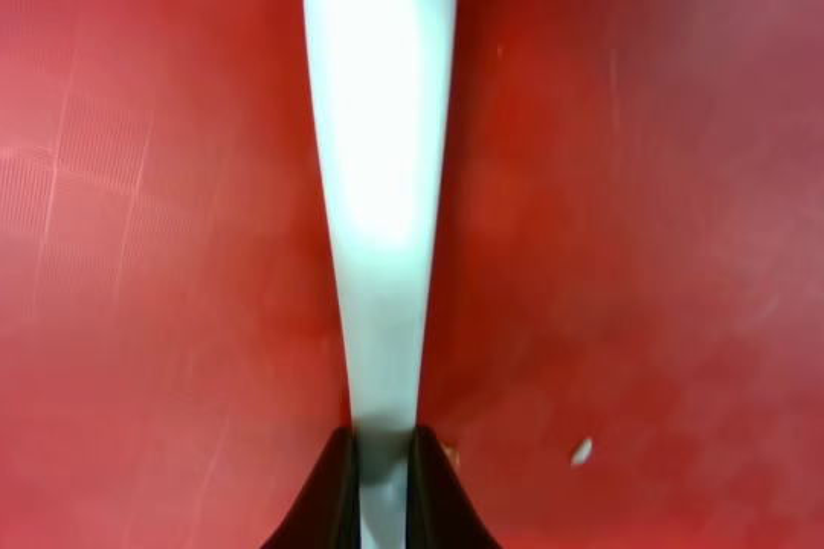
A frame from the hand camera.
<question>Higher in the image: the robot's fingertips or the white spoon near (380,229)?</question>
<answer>the white spoon near (380,229)</answer>
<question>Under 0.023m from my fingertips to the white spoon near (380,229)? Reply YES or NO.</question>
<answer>NO</answer>
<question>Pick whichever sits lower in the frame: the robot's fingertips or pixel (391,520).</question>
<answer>pixel (391,520)</answer>
